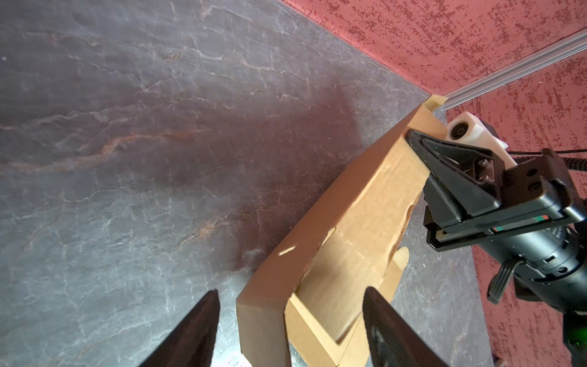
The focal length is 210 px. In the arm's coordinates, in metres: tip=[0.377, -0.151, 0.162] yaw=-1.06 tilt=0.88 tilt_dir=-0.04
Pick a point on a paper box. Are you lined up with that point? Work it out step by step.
Paper box: at (358, 228)
Going straight down, the gripper lands at: (211, 267)
Offset right in the picture: about 0.053 m
Offset up in the picture: about 0.031 m
Picture right, in the arm's axes = (cos(yaw), sin(yaw)) = (cos(-1.06), sin(-1.06)) = (0.489, -0.872)
Picture up, in the arm's axes = (-sin(yaw), cos(yaw)) = (0.872, 0.489)
Move = offset right * picture right + offset up * picture up = 0.053 * (0.489, -0.872) + 0.031 * (0.872, 0.489) = (0.053, -0.031) m
New position = tip + move = (0.377, -0.151) + (0.053, -0.031) = (0.430, -0.182) m
Distance to move = sqrt(0.053^2 + (-0.031)^2) = 0.061 m
Lined up (within 0.02 m)? 0.061 >= 0.02, so no
